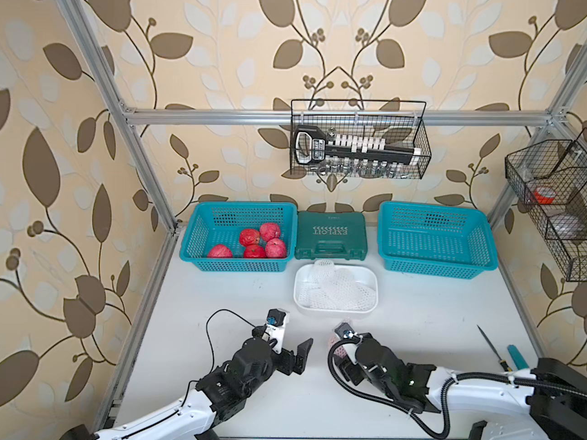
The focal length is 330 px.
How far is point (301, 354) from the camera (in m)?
0.73
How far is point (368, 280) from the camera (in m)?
1.02
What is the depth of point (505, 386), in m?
0.50
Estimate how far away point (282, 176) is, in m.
1.11
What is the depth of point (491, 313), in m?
0.99
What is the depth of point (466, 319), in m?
0.98
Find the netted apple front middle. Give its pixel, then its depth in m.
(248, 237), 1.117 m
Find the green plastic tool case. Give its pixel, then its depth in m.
(320, 235), 1.134 m
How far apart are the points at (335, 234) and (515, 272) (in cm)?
62.9
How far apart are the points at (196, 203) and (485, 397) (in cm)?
103.8
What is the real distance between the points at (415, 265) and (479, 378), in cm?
52.4
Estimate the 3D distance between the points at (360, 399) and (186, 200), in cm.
91.9
